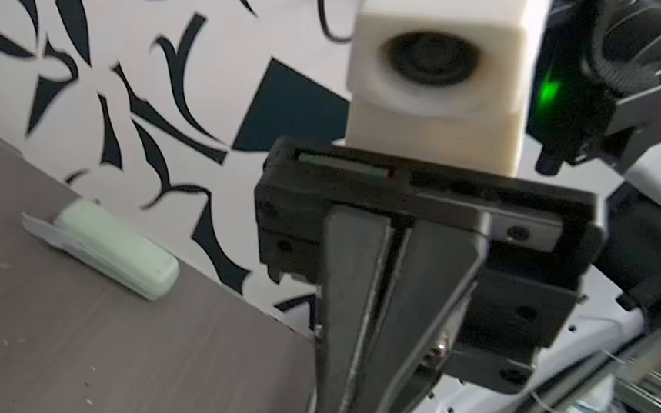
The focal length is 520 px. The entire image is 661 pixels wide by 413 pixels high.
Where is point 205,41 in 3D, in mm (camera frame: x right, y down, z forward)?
(-175, -210, 710)

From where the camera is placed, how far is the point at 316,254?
0.643 feet

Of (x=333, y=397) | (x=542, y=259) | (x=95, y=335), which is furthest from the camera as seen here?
(x=95, y=335)

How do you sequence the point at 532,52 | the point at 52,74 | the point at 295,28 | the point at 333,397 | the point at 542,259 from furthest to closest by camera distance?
the point at 52,74, the point at 295,28, the point at 542,259, the point at 333,397, the point at 532,52

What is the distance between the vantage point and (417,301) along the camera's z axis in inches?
5.84

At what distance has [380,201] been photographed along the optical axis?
16.4 cm

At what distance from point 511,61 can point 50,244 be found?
642 millimetres

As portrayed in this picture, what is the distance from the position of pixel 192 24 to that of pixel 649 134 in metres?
0.581

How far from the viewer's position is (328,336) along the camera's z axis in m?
0.144

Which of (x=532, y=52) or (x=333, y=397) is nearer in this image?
(x=532, y=52)

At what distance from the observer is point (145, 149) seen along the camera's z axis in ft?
2.529

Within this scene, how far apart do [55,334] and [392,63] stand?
20.51 inches

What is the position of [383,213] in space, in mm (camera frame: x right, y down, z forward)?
(13, 3, 162)

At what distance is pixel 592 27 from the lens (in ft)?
0.799

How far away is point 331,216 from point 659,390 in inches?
50.96

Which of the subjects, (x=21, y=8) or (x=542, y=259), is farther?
(x=21, y=8)

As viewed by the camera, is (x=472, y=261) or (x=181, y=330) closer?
(x=472, y=261)

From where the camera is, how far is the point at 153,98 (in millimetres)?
744

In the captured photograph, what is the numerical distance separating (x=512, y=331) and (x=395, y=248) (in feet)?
0.176

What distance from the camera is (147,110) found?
751 mm

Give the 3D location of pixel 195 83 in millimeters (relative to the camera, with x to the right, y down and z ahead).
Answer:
(-196, -164, 730)

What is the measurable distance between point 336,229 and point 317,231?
1.9 centimetres

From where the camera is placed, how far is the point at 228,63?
0.715 meters
